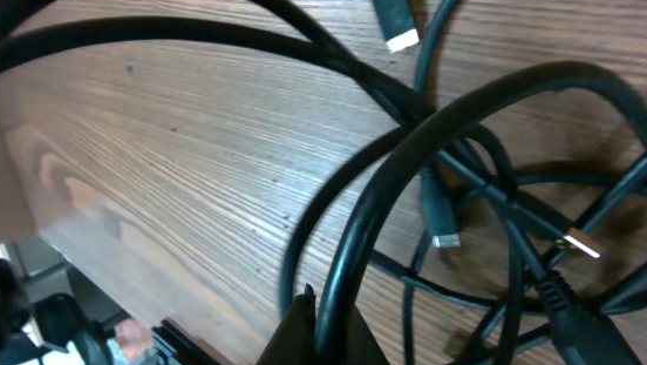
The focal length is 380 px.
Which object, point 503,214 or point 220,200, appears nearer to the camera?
point 503,214

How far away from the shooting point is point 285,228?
0.868 ft

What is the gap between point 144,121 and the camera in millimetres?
325

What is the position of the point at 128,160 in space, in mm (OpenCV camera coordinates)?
(-189, -22, 368)

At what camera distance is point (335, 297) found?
0.231 feet

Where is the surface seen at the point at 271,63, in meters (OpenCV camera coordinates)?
(-0.030, -0.069, 0.219)

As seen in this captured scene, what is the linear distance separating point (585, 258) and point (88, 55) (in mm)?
401

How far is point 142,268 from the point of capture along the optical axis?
1.465 ft

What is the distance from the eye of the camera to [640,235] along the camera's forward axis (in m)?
0.14

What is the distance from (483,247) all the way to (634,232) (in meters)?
0.06

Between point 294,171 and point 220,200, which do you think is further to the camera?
point 220,200

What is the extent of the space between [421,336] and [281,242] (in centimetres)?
11.0

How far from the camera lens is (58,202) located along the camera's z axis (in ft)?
1.81

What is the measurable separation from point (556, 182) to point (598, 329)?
56mm

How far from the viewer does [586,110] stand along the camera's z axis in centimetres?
13.8

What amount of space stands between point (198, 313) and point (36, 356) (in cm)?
240.2

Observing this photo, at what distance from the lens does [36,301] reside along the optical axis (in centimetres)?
197.4

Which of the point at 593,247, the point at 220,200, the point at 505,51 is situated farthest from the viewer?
the point at 220,200

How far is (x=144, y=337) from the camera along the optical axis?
2.73m

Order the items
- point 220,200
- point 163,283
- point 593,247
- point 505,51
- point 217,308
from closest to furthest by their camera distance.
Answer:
point 593,247
point 505,51
point 220,200
point 217,308
point 163,283

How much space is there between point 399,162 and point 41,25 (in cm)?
45.4

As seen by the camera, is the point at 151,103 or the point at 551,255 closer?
the point at 551,255

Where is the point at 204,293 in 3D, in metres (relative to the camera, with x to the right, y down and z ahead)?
(-0.117, 0.109, 0.375)
